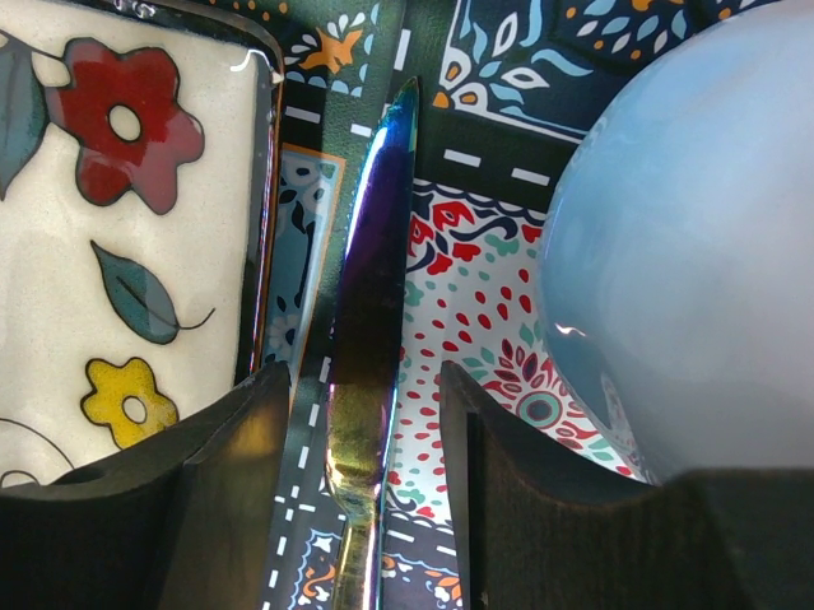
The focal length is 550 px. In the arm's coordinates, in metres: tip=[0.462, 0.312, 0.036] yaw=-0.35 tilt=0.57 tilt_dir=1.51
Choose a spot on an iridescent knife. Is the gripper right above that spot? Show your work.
Iridescent knife: at (361, 404)
Where the gripper would land: (363, 372)
Error right in the picture ≈ -0.001 m
Error up in the picture ≈ -0.010 m
Picture right, in the arm's axes = (cos(yaw), sin(yaw)) = (cos(-0.35), sin(-0.35)) = (0.939, -0.343)
Picture up, in the arm's axes = (-sin(yaw), cos(yaw)) = (0.343, 0.939)
Move = error right * picture right + error up * picture up = -0.001 * (0.939, -0.343) + (-0.010) * (0.343, 0.939) = (-0.004, -0.009) m
Target = tip + move = (0.462, 0.312) + (-0.004, -0.009) = (0.458, 0.303) m
Distance to move = sqrt((-0.004)^2 + (-0.009)^2) = 0.010 m
Lined up (within 0.02 m)? 0.010 < 0.02, so yes
